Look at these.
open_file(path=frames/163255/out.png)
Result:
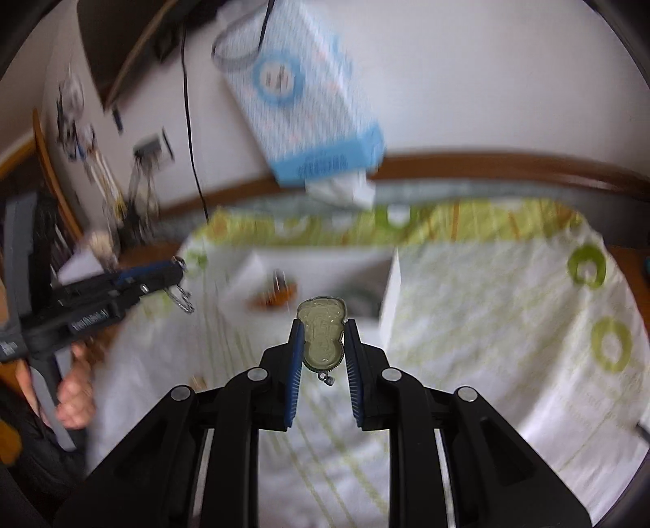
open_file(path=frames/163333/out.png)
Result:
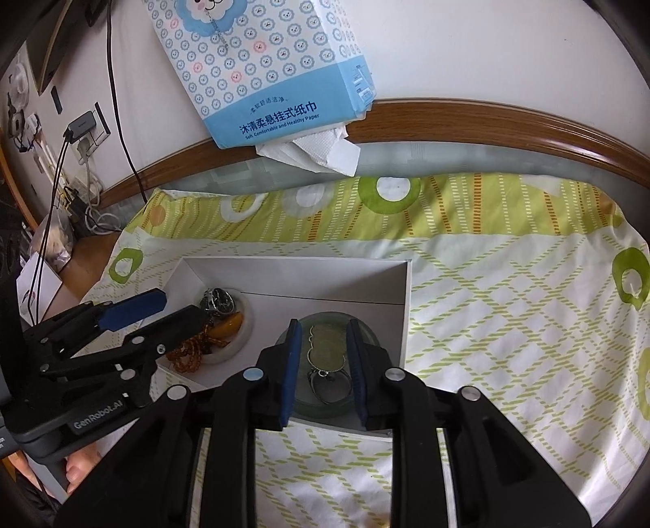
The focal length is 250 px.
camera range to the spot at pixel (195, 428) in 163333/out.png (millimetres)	57
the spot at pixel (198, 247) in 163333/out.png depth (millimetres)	276
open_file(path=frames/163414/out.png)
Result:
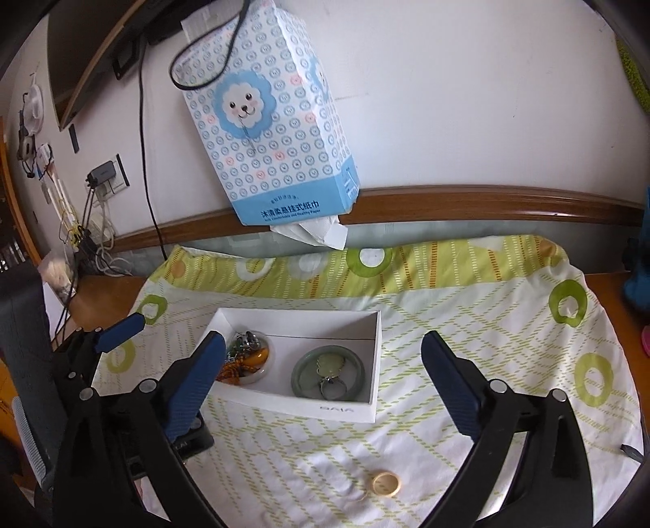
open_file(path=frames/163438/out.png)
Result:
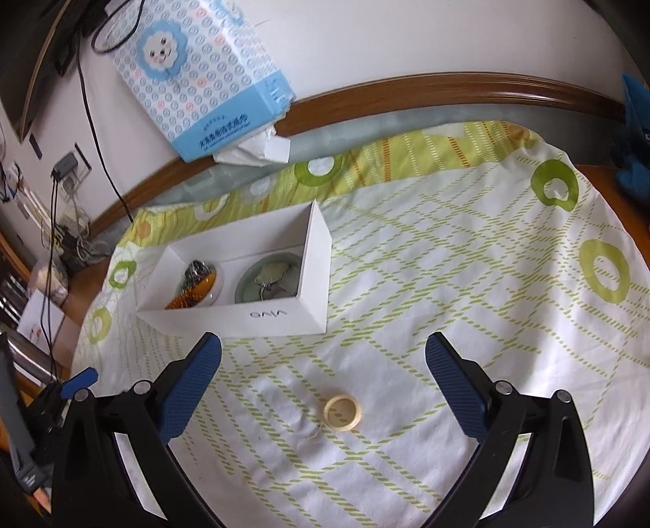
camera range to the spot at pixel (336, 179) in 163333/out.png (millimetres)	269
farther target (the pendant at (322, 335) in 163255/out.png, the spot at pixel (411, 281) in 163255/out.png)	spot at pixel (411, 281) in 163255/out.png
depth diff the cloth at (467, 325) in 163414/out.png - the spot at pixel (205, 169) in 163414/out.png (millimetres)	-137
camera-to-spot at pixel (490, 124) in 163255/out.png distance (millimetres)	244
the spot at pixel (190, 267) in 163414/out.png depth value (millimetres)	420
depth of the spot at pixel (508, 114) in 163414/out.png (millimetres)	211
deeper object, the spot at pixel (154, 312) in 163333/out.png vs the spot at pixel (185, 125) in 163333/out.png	spot at pixel (185, 125) in 163333/out.png
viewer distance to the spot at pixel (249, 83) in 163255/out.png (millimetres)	252
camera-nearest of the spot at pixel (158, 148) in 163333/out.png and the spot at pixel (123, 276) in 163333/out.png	spot at pixel (123, 276) in 163333/out.png
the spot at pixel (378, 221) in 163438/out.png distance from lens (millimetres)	225
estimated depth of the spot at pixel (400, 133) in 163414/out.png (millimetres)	273
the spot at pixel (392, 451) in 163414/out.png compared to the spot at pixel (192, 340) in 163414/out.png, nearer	spot at pixel (392, 451) in 163414/out.png
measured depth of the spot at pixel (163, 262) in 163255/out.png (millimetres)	186
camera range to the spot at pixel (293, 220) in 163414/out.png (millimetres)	298
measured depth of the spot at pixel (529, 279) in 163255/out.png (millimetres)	205
